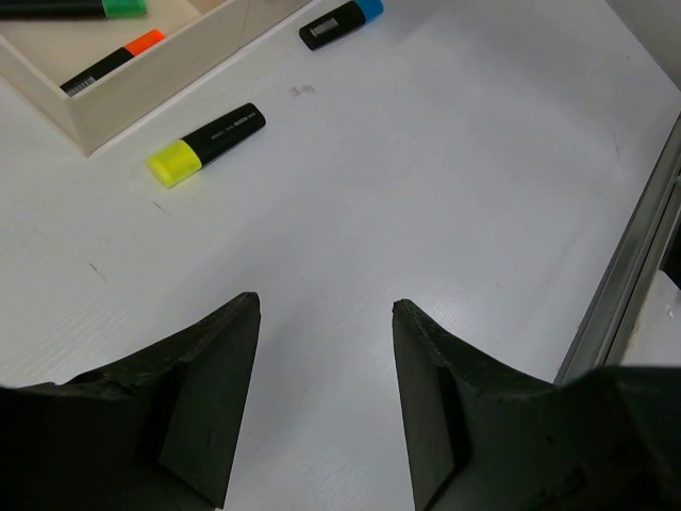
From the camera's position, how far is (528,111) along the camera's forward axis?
51.6cm

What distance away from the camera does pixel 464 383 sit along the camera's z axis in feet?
0.232

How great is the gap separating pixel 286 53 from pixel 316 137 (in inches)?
3.55

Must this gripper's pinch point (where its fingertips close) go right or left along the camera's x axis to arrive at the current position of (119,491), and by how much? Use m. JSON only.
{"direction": "left", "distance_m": 0.028}

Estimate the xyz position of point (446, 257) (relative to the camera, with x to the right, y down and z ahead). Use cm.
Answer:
(10.4, -0.2, 41.2)

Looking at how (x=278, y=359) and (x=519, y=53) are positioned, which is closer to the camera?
(x=278, y=359)

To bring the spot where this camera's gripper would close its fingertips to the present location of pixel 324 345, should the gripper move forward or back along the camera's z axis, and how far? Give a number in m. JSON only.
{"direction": "forward", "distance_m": 0.193}

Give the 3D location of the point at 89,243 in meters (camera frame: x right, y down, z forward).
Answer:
(-0.179, -0.011, 0.295)

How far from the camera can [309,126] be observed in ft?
1.276

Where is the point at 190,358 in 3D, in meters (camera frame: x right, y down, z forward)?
(-0.032, 0.021, 0.088)

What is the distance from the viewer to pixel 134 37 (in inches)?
13.43

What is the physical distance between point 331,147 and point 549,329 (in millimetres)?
296

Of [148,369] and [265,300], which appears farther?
[265,300]

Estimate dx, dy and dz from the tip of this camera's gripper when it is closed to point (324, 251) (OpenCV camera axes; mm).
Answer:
(-8, -23, 214)

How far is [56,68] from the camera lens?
0.312 metres

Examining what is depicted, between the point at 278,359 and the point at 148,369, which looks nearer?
the point at 148,369

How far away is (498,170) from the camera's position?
1.541 feet

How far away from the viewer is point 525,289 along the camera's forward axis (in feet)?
1.445

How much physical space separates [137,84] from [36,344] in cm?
18.8

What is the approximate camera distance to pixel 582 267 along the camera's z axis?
48.4cm

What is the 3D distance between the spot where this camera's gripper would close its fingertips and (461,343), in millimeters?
60

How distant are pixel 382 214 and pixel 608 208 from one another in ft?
1.086

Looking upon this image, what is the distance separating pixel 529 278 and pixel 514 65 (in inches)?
11.00

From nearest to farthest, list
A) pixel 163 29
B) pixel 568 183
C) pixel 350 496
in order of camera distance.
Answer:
pixel 350 496 → pixel 163 29 → pixel 568 183

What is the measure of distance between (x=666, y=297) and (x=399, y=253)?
1.253 feet

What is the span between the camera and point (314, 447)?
31.9cm

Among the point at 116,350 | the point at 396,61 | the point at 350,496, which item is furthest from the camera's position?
the point at 396,61
